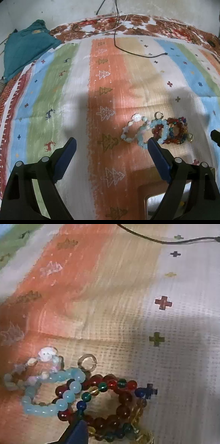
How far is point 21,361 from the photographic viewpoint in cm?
26.1

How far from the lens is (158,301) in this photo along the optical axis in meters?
0.273

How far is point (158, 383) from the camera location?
21.4 cm

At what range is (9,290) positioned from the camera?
345 millimetres

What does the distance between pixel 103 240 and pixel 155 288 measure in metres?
0.158

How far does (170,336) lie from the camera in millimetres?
239

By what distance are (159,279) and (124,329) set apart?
3.64 inches

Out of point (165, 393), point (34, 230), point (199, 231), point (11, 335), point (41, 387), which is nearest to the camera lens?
point (165, 393)

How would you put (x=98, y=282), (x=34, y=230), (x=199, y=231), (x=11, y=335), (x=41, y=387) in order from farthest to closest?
(x=34, y=230) → (x=199, y=231) → (x=98, y=282) → (x=11, y=335) → (x=41, y=387)

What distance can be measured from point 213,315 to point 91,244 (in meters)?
0.240

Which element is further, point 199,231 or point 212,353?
point 199,231

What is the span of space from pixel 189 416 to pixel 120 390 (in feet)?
0.227

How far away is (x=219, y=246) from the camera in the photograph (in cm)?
33.0

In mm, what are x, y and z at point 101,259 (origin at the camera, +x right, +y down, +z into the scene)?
(-17, -114, 348)

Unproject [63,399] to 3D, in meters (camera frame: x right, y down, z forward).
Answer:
(-0.045, 0.060, 0.211)

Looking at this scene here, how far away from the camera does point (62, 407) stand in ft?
0.681

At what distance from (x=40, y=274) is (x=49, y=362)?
16.5 centimetres

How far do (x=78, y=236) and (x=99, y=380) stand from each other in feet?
0.948

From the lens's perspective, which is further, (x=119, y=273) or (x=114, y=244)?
(x=114, y=244)

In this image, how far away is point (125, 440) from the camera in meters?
0.189

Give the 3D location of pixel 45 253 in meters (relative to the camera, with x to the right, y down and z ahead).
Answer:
(-0.122, -0.144, 0.391)

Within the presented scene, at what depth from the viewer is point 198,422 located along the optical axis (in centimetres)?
18.2

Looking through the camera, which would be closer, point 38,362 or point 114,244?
point 38,362
